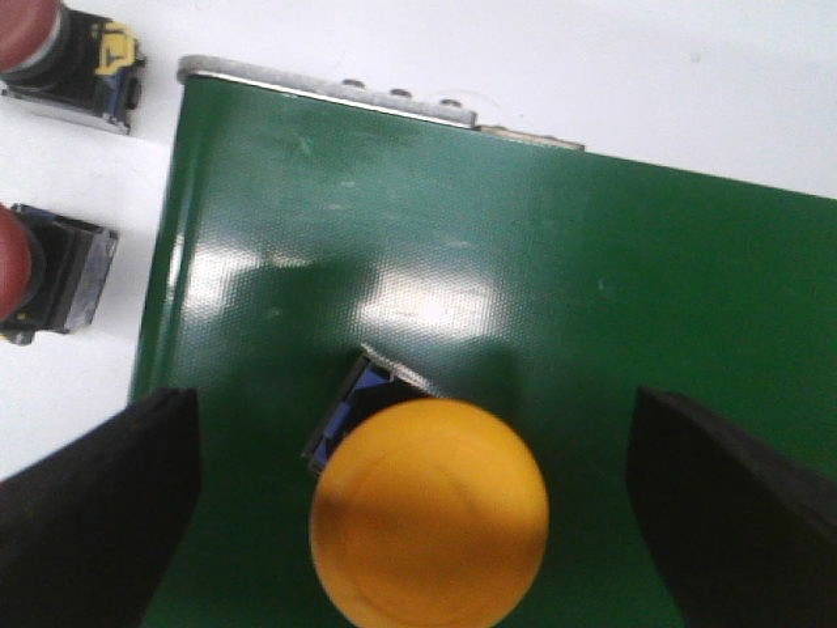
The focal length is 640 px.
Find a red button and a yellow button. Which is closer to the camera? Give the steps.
Red button: at (16, 261), depth: about 15.8 cm
Yellow button: at (432, 509), depth: about 10.4 cm
Depths: 10.4 < 15.8
Answer: yellow button
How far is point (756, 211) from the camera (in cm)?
18.7
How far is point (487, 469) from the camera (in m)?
0.106
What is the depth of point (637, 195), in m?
0.182
